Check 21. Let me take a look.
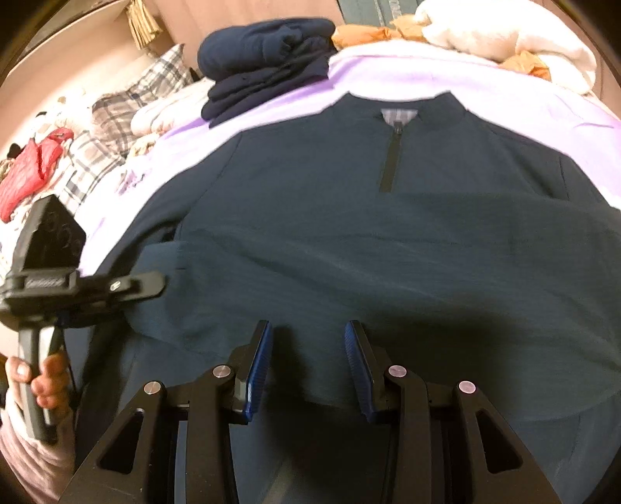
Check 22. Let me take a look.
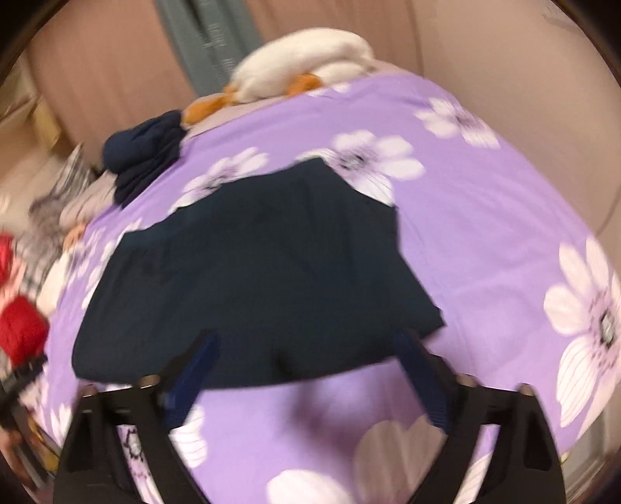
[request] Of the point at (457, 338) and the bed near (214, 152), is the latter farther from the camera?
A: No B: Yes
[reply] B
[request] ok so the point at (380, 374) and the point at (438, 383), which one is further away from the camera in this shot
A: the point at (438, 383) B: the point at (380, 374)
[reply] B
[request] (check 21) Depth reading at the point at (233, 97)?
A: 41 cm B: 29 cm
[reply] A
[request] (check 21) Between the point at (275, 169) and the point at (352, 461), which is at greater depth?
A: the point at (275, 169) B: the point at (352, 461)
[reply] A
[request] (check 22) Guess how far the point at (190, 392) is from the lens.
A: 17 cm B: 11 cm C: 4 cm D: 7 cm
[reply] D
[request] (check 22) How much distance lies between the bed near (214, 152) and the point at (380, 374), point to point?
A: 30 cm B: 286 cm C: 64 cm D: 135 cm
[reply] C
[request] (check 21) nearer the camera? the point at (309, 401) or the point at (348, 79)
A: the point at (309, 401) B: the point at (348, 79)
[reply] A
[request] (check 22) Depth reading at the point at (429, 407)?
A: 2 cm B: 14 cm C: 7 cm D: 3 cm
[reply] C
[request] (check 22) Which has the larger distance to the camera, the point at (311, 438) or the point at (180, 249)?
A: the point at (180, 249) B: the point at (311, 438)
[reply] A
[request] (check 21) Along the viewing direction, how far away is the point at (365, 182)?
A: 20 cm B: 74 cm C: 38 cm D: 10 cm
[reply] A
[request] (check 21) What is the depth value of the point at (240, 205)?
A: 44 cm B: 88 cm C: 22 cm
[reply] C
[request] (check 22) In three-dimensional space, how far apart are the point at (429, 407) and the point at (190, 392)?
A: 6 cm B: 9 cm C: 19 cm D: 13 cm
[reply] B
